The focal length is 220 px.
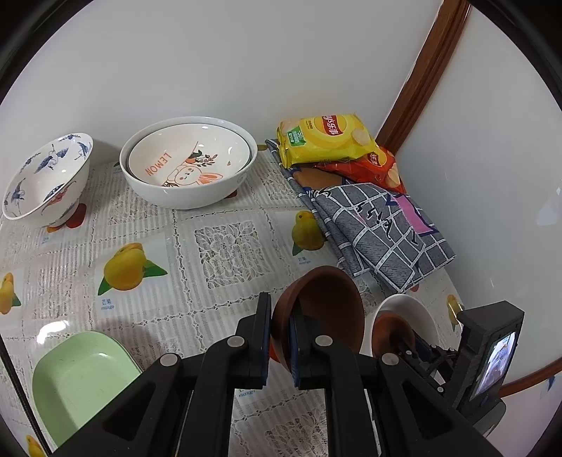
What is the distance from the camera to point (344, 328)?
135 millimetres

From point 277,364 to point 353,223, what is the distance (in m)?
0.19

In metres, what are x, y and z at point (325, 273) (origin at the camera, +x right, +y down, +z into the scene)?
(0.028, 0.016, 0.121)

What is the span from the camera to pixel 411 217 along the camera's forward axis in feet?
1.15

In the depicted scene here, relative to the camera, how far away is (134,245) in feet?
0.71

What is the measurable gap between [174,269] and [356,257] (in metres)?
0.23

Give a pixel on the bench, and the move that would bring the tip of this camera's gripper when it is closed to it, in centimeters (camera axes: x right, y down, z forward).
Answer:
(225, 253), offset (-6.2, -2.4, 12.2)

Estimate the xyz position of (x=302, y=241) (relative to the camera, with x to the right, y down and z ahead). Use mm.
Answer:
(35, -5, 296)

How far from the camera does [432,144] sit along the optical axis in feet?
1.37

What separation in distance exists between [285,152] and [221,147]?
0.11 metres

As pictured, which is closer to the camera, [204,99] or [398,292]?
[398,292]

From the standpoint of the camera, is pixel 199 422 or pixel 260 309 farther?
pixel 260 309

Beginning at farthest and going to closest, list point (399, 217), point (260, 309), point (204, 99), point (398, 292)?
point (399, 217) > point (204, 99) > point (398, 292) > point (260, 309)

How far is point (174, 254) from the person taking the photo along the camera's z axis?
23.0 cm

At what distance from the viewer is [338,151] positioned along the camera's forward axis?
1.111 feet

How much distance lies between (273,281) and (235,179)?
0.13 m

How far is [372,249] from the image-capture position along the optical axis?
0.25 m

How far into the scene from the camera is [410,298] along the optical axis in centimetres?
21.8
